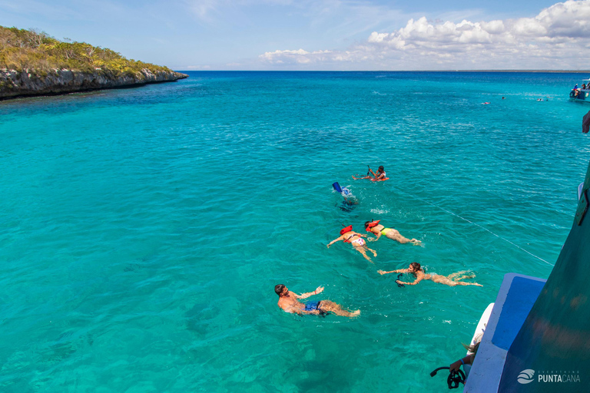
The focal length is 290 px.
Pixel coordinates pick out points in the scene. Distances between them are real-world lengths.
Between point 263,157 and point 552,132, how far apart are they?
31.1 meters

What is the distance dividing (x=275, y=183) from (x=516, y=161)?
18.0 metres

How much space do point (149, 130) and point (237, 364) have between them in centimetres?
3081

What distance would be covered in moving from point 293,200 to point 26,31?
10690cm

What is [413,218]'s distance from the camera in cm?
1401

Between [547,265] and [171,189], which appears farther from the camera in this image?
[171,189]

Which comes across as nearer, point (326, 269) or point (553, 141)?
point (326, 269)

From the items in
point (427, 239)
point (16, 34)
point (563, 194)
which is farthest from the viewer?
point (16, 34)

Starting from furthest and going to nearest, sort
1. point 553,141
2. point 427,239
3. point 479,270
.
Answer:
point 553,141 → point 427,239 → point 479,270

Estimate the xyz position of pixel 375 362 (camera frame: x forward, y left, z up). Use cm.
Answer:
(753, -206, -427)

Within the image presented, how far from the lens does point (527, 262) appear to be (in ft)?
35.2

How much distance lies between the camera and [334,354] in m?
7.75

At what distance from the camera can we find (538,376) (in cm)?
283

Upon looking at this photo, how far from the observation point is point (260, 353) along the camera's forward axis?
791 centimetres

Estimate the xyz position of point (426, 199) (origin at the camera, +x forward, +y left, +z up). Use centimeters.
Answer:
(1580, -710, -19)

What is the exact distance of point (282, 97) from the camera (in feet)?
219

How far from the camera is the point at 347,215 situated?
1454 cm

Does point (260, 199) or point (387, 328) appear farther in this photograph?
point (260, 199)

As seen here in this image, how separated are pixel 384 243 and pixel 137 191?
46.4ft

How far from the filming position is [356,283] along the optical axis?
10047 millimetres

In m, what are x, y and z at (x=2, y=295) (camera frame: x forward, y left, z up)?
(9.68, 9.64, -3.26)

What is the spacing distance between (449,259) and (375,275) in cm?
302

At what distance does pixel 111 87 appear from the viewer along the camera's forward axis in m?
77.0
